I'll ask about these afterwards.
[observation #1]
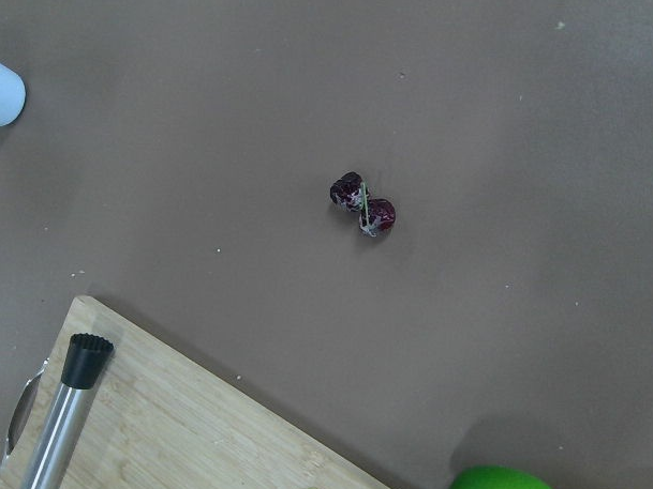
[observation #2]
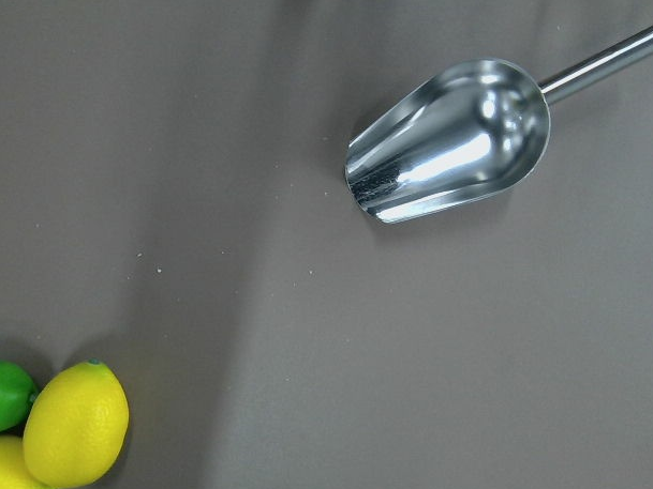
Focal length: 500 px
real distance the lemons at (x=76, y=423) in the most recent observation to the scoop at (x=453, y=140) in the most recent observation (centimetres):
33.0
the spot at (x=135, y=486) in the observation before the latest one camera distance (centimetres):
38.2
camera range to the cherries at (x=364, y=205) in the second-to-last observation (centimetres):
33.5
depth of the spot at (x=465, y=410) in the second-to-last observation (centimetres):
32.2
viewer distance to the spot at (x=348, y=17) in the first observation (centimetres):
38.0
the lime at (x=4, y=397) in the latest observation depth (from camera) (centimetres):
34.8
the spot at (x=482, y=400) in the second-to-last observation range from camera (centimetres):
32.0
